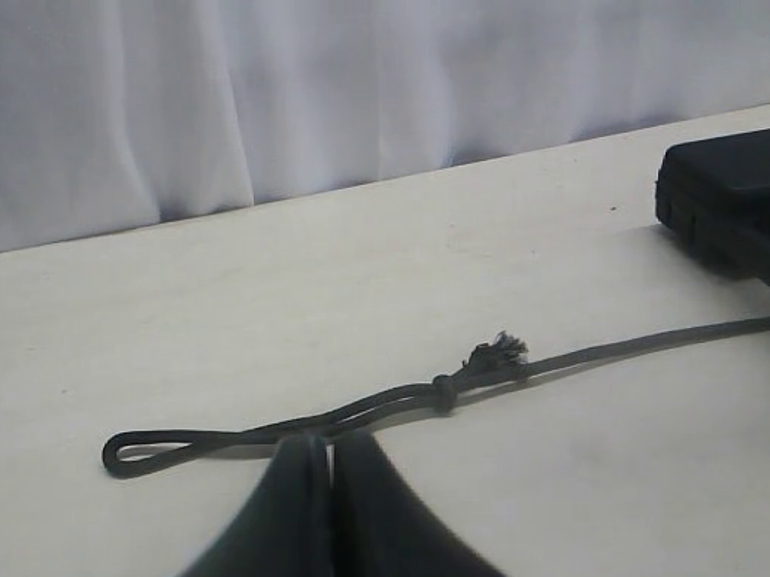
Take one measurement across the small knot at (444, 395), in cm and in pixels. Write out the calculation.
True size ≈ 2.2 cm
Opposite edges: (442, 374), (447, 413)
Size in the image = sqrt((447 - 442)^2 + (413 - 374)^2) = 39 px
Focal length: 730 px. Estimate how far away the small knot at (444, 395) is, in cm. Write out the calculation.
Depth = focal length * true size / size in the image = 730 * 2.2 / 39 = 41.2 cm
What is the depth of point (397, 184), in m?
0.692
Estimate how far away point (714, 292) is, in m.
0.476
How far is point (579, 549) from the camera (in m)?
0.323
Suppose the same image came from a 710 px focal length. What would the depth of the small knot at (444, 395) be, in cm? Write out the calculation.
Depth = focal length * true size / size in the image = 710 * 2.2 / 39 = 40.1 cm
